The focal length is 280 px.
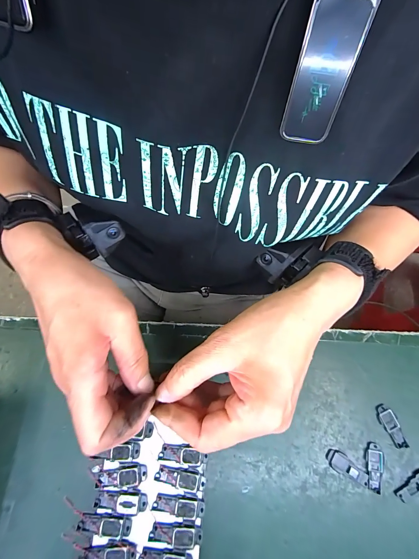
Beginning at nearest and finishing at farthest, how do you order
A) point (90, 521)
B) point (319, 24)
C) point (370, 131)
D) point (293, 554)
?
point (319, 24) → point (370, 131) → point (90, 521) → point (293, 554)

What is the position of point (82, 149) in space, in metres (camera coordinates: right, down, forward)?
(-0.088, -0.090, 0.192)

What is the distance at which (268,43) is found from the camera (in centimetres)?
13.1

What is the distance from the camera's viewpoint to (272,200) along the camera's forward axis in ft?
0.632

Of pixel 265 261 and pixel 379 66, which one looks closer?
pixel 379 66

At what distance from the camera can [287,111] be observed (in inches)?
5.77

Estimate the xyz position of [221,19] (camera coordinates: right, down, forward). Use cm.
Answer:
(0.5, -11.7, 12.4)

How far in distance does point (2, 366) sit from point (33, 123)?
233 millimetres

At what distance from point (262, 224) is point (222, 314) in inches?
9.44

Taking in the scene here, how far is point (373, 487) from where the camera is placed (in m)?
0.253

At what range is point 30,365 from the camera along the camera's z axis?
28.1 cm

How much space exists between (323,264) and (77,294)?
18.1cm

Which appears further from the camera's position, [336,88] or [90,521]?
[90,521]

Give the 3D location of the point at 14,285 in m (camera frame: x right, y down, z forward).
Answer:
(-0.729, 0.023, 1.033)

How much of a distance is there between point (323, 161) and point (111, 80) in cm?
13.3

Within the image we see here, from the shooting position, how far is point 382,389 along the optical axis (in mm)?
278

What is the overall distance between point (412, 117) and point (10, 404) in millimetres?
396

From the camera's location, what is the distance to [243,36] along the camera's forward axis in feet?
0.421

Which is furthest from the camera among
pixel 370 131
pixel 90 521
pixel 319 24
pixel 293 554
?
pixel 293 554

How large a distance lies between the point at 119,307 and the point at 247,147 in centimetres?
13.3

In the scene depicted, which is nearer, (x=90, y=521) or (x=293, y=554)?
(x=90, y=521)

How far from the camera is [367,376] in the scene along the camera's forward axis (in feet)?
0.928

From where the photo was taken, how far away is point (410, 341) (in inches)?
11.53
